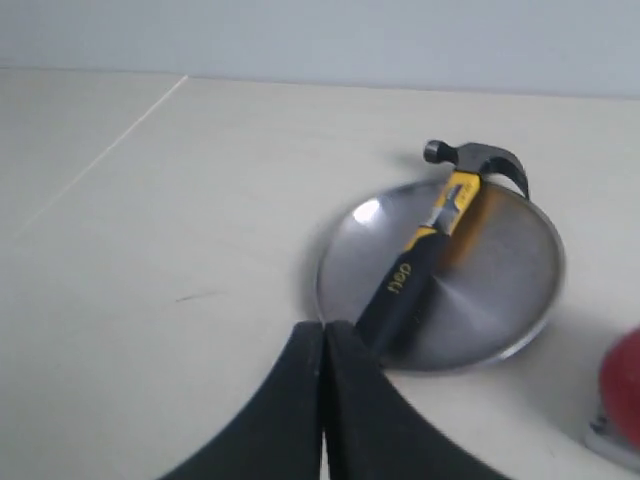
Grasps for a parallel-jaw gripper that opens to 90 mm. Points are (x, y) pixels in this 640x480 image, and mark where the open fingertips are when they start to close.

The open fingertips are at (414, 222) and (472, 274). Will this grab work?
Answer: Yes

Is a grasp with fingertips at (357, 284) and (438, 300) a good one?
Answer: No

